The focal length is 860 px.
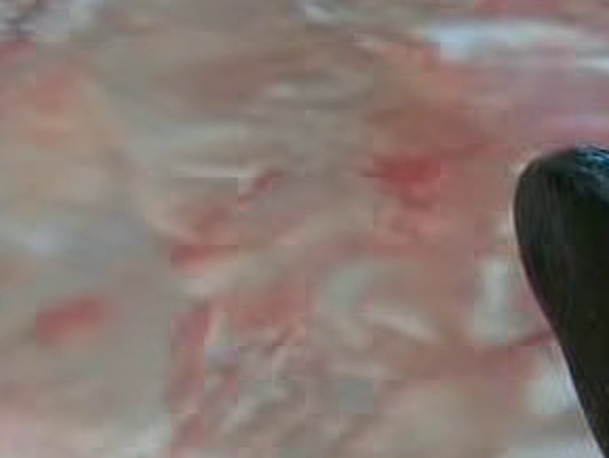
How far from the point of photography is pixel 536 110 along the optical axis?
33.5 cm

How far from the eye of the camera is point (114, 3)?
0.507 meters

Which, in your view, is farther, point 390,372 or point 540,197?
point 390,372

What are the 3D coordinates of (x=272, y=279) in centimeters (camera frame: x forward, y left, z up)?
(25.0, 1.0, -1.5)

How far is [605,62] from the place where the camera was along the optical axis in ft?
1.211

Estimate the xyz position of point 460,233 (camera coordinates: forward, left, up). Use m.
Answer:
(0.266, -0.045, -0.001)

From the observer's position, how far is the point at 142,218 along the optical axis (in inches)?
11.19

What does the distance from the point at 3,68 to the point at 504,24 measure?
0.245 m

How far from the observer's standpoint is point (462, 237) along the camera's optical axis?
0.865 ft

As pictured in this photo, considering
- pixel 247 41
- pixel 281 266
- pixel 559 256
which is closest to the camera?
pixel 559 256

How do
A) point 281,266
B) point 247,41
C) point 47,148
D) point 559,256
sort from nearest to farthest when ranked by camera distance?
point 559,256 < point 281,266 < point 47,148 < point 247,41

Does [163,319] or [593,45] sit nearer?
[163,319]

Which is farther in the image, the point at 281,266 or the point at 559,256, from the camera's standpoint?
the point at 281,266

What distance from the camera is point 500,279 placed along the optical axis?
24.4 centimetres

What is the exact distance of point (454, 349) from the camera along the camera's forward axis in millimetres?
221

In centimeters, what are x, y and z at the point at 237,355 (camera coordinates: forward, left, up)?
(22.1, 1.8, -3.3)

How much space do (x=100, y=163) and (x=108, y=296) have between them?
9.0 cm

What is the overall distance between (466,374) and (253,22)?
28.8cm

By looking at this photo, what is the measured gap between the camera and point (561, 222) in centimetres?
9.7

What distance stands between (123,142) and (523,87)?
15.9cm

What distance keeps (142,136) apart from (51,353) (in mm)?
136

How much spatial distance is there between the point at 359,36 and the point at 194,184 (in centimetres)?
15.3

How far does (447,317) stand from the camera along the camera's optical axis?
23.1 centimetres
